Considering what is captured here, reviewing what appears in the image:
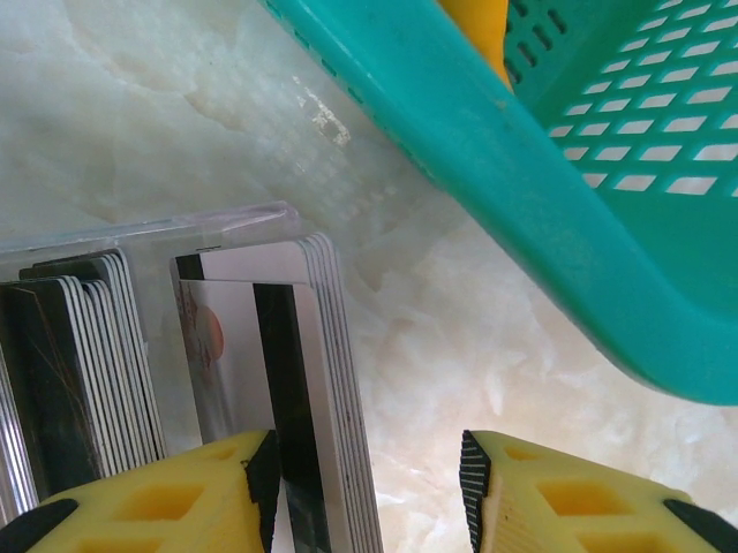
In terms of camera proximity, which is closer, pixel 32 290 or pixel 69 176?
pixel 32 290

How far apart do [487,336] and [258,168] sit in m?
0.103

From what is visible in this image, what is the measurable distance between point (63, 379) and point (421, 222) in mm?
116

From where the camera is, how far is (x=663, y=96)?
4.97 inches

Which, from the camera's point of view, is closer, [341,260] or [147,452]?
[147,452]

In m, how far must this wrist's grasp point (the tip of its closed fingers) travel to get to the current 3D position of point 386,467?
0.081

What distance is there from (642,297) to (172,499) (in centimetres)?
7.6

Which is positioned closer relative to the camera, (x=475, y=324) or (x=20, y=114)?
(x=20, y=114)

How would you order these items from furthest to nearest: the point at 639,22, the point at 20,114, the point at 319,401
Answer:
the point at 639,22, the point at 20,114, the point at 319,401

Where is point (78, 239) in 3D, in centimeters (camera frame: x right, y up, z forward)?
(-8.8, 1.3, 13.6)

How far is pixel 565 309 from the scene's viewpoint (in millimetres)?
61

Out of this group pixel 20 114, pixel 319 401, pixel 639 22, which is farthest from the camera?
pixel 639 22

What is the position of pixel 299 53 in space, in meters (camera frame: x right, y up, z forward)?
(-0.023, 0.074, 0.147)

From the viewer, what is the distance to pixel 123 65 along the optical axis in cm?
13.5

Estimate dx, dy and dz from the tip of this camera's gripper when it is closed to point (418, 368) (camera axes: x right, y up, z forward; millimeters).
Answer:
(17, 3, 74)

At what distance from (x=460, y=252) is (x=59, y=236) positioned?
0.429 feet

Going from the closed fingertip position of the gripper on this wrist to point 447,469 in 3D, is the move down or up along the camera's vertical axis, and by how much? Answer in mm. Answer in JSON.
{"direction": "down", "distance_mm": 37}

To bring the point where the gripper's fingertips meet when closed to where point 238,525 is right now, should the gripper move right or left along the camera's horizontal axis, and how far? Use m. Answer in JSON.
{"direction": "left", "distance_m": 0.021}

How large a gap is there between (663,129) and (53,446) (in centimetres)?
16.3

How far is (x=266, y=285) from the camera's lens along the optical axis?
82 mm

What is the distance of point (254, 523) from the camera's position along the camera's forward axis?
77mm

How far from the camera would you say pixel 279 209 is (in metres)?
0.150

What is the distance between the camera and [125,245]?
13.9 cm

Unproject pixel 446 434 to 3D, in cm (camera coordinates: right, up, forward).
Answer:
(3.0, -5.8, 17.2)

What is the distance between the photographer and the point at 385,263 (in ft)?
0.527

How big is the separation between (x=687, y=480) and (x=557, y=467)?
0.613 feet

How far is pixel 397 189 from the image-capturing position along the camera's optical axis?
6.27 inches
